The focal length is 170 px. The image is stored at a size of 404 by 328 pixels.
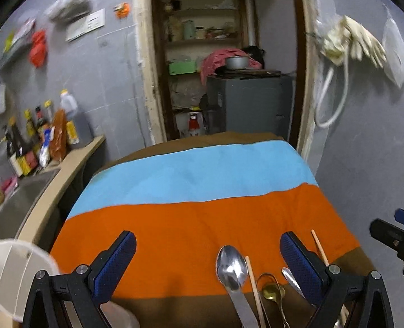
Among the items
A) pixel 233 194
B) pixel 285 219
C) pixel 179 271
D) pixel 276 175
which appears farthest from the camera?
pixel 276 175

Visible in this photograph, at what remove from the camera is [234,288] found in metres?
0.16

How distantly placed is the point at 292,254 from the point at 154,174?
11.75 inches

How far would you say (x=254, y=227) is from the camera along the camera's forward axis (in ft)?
0.76

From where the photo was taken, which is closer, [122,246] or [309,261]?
[309,261]

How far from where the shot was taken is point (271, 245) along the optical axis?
0.20 meters

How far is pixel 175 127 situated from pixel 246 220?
187.8cm

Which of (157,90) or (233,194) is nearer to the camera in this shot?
(233,194)

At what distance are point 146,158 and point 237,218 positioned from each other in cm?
25.5

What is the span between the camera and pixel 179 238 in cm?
22.4

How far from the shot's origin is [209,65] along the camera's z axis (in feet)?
4.85

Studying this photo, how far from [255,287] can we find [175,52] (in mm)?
2031

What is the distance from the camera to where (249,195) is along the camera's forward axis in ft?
0.93

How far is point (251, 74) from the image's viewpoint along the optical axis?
995 mm

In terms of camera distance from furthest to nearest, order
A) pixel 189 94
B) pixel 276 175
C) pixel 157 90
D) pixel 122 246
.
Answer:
pixel 189 94 → pixel 157 90 → pixel 276 175 → pixel 122 246

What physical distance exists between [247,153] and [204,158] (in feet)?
0.32

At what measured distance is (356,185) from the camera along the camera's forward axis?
0.54 metres

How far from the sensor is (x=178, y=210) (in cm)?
26.8

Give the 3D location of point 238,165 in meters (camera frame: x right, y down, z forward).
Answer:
(0.074, 0.002, 0.346)

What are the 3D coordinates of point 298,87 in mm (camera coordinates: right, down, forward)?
(478, -405, 715)

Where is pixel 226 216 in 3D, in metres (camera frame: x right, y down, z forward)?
(0.038, 0.080, 0.253)

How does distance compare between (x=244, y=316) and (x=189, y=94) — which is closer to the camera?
(x=244, y=316)

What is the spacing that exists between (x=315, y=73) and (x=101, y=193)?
2.944 ft
